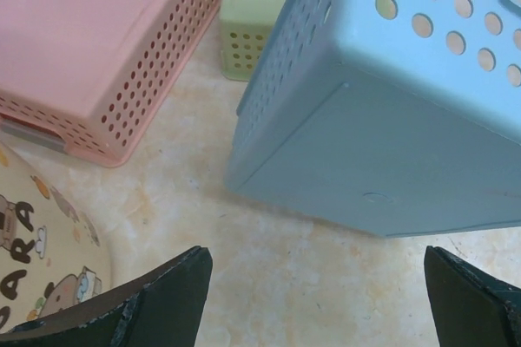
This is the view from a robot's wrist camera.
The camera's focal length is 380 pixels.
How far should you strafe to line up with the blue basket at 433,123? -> 4.7 centimeters to the right
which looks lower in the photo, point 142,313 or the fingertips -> point 142,313
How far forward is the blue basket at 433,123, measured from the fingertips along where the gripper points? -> 4.2 centimeters
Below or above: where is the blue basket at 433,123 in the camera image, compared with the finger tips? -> above
